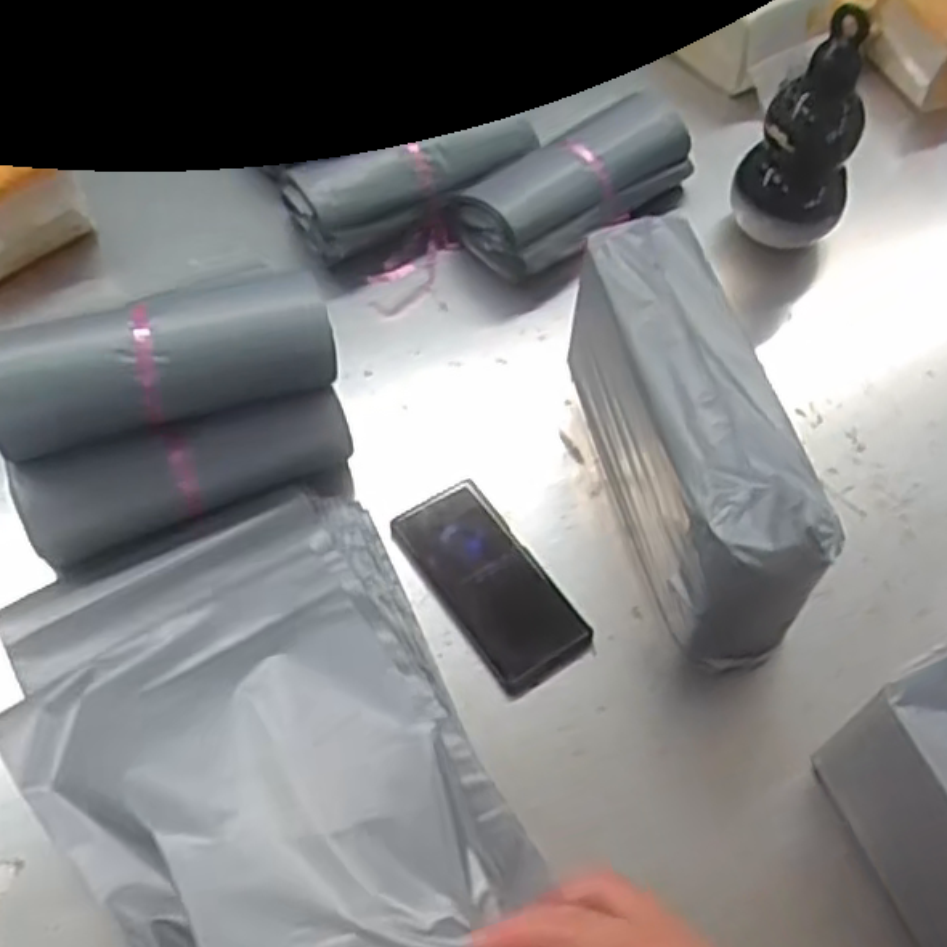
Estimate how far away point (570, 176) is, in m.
0.908
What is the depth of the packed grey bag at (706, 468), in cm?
72.9
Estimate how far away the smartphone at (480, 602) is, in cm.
72.8
